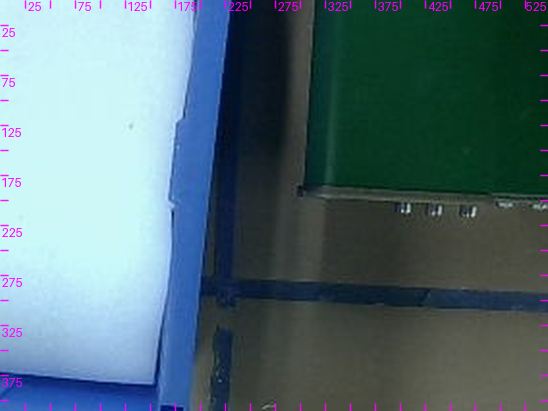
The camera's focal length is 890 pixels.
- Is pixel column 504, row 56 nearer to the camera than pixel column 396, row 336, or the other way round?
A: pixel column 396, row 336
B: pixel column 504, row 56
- B: pixel column 504, row 56
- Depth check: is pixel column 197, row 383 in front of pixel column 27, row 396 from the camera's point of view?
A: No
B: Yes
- A: No
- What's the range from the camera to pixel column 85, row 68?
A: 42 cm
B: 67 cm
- A: 42 cm
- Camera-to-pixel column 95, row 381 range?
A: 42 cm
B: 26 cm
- A: 42 cm
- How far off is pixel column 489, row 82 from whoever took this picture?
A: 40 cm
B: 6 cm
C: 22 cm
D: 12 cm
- A: 40 cm
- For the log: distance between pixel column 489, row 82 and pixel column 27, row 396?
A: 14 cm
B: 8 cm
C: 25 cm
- C: 25 cm
